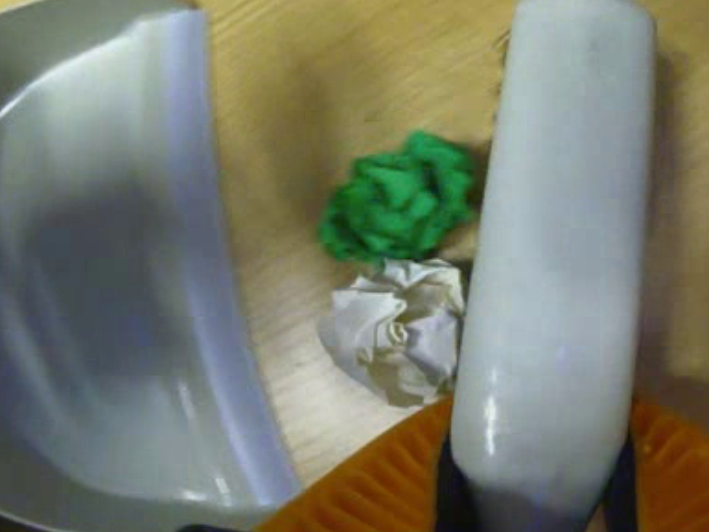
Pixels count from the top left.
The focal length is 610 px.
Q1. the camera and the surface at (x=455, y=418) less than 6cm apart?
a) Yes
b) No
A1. b

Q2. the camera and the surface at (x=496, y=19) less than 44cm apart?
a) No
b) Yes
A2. b

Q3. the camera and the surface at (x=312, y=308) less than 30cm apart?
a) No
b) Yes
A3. b

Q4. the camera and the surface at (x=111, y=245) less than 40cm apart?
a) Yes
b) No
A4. a

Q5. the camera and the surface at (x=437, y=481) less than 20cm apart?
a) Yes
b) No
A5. a

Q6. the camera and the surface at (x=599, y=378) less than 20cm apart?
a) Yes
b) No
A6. a

